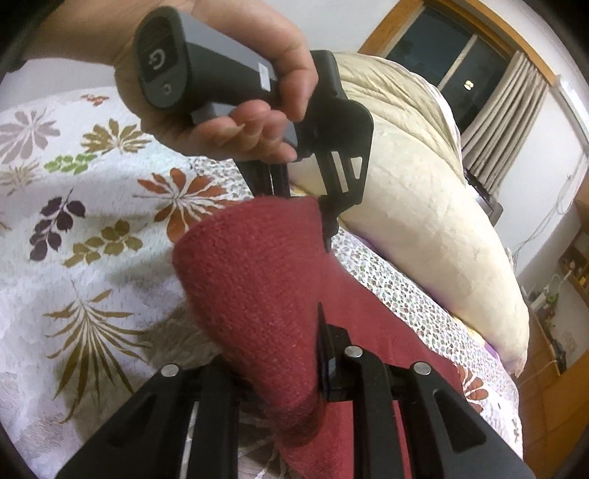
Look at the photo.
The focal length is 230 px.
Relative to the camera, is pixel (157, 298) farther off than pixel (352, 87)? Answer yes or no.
No
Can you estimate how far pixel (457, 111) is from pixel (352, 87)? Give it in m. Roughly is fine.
Around 1.51 metres
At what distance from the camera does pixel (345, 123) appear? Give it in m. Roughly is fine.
Around 0.15 metres
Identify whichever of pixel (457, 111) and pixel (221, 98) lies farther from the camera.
Pixel (457, 111)
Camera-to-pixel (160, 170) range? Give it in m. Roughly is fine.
Around 0.28 metres
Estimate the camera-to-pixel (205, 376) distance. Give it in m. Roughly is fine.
Around 0.07 metres
